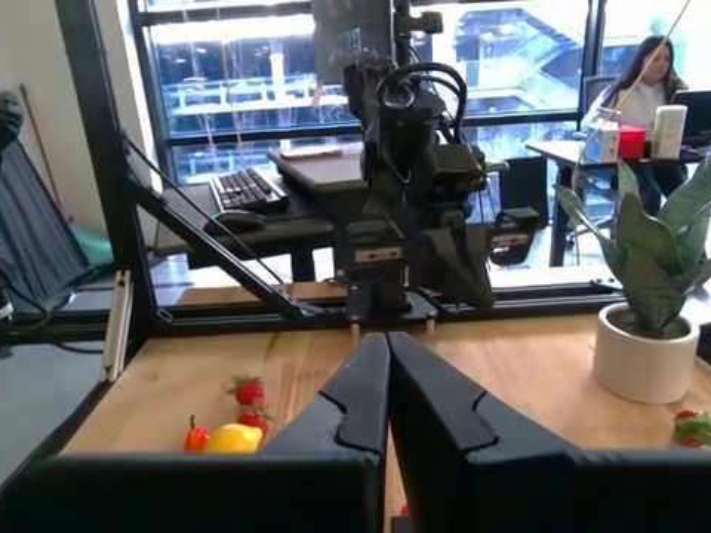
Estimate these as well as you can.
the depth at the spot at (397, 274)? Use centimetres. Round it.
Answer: About 68 centimetres from the camera.
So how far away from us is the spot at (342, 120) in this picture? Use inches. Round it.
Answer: Estimated at 135 inches.
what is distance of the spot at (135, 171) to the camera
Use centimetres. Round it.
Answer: Close to 65 centimetres.
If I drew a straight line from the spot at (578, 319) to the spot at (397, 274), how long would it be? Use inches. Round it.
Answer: That's roughly 10 inches.
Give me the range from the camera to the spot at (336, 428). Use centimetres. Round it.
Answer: Around 6 centimetres.
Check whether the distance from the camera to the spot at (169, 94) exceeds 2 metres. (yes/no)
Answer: Yes
